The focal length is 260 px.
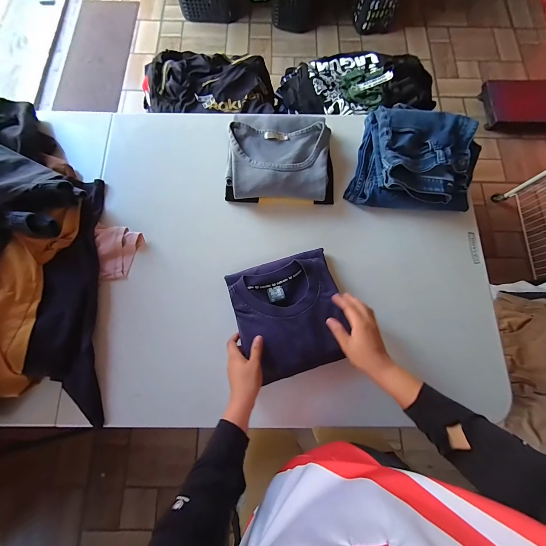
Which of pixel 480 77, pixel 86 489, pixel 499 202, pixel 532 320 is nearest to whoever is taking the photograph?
pixel 532 320

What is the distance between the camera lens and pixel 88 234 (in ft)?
1.821

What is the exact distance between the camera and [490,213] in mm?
1468

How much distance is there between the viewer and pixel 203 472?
0.336m

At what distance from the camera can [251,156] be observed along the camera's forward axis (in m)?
0.581

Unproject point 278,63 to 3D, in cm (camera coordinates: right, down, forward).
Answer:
(3.3, -136.9, 168.5)

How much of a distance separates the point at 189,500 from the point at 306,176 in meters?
0.590

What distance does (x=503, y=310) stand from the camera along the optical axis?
0.849 metres

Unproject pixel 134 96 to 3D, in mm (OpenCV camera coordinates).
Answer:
(-861, -1094, 1564)

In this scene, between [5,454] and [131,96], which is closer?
[5,454]

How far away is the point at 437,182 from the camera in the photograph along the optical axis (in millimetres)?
572

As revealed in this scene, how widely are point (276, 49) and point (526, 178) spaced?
68.29 inches

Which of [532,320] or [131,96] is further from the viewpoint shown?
[131,96]

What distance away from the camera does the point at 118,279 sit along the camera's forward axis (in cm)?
56.3

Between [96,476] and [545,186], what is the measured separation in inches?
102.09

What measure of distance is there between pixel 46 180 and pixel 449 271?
36.08 inches

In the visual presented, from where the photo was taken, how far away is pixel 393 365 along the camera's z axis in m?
0.420

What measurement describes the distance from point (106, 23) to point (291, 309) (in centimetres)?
244.2

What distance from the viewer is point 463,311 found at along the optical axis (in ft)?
2.031

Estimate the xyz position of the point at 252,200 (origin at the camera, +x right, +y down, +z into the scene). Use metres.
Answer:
(-0.050, -0.171, 0.606)

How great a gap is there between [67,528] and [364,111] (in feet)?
6.387

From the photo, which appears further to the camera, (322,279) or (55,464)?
(55,464)

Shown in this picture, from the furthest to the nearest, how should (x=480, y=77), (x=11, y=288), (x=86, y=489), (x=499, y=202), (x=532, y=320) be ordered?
(x=480, y=77), (x=499, y=202), (x=86, y=489), (x=532, y=320), (x=11, y=288)
